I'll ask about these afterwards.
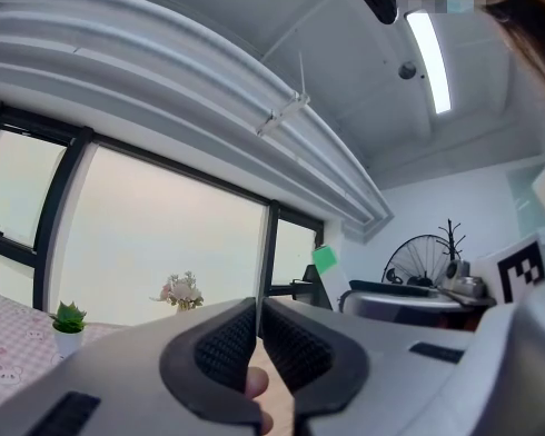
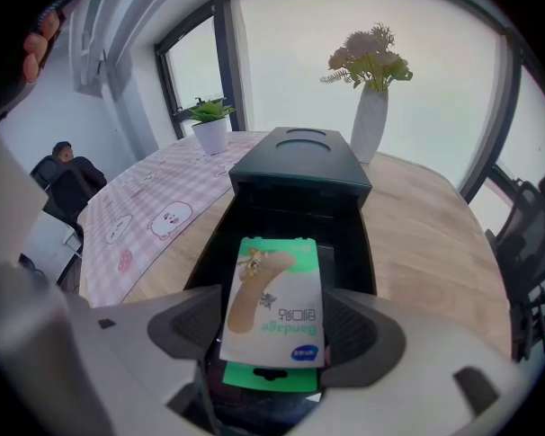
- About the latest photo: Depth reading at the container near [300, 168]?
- 13.9 cm
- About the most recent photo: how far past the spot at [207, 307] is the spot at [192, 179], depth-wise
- 21.8 cm
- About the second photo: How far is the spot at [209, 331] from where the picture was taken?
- 6.4 cm
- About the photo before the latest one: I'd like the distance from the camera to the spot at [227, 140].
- 112.0 cm
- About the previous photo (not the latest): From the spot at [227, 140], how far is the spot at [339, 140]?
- 81.1 cm
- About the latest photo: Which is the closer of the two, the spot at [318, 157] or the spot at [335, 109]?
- The spot at [318, 157]
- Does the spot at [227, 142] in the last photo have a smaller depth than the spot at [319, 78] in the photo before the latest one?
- Yes
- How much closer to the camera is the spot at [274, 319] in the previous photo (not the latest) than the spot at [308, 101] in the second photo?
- 58.9 cm
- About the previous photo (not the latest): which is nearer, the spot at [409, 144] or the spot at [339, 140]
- The spot at [339, 140]
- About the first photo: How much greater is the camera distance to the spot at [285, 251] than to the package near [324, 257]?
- 164.5 cm
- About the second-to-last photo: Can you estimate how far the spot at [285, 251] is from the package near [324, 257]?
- 168.1 cm
